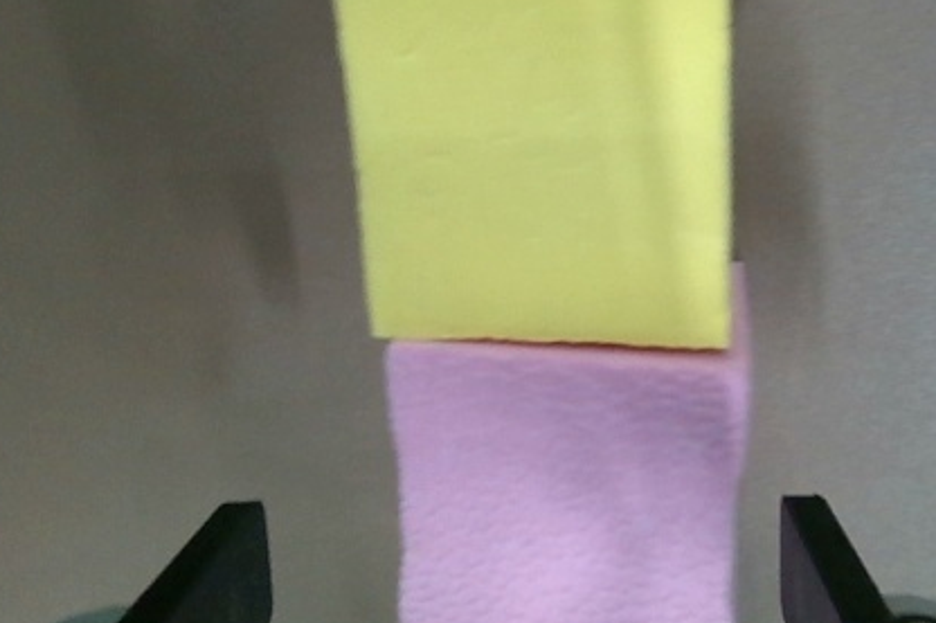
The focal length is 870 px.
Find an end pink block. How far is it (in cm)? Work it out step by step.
Position in the image: (568, 538)
Edges: (399, 483), (739, 483)
Apparent size = 739 - 399 = 340 px
Actual size ≈ 5.6 cm
Depth = focal length · actual size / apparent size = 870 · 5.6 / 340 = 14.3 cm
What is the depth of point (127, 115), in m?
0.208
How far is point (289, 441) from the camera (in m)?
0.219
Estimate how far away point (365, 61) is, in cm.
13.4
